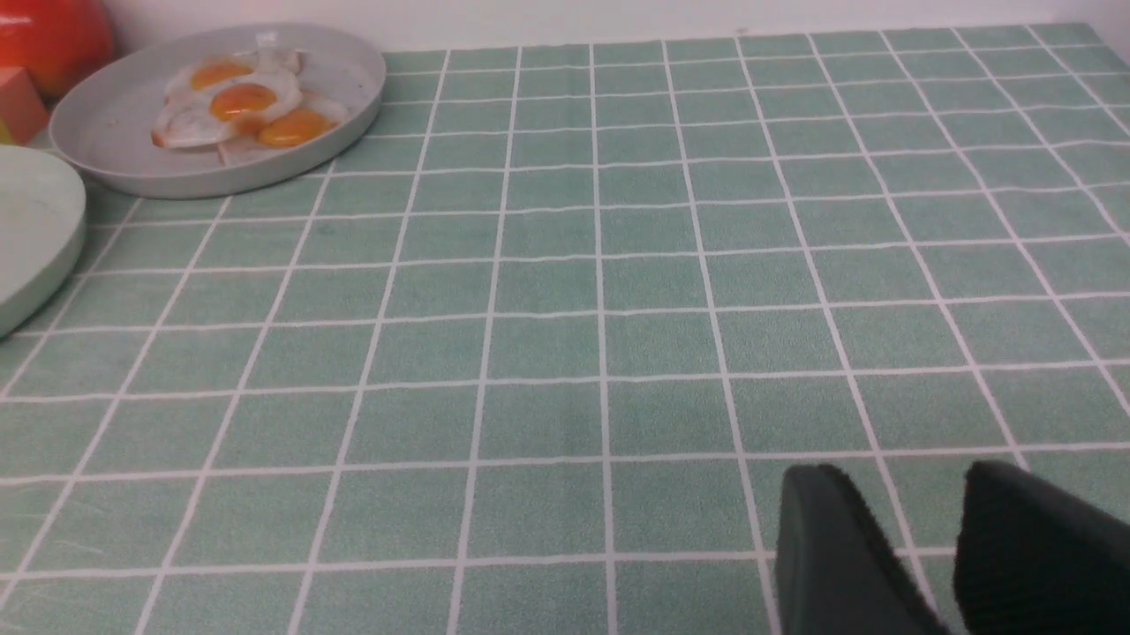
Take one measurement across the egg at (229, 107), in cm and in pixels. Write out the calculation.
Actual span ~ 8.4 cm
Edge pixels: (153, 128), (299, 90)
Apparent span = sqrt((299 - 153)**2 + (128 - 90)**2) = 151 px
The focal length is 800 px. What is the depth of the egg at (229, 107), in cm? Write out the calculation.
Depth = focal length * actual span / apparent span = 800 * 8.4 / 151 = 44.5 cm
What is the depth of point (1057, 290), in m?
0.347
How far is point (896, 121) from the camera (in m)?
0.458
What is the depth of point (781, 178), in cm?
42.2
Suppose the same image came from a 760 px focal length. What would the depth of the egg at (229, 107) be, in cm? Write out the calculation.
Depth = focal length * actual span / apparent span = 760 * 8.4 / 151 = 42.3 cm
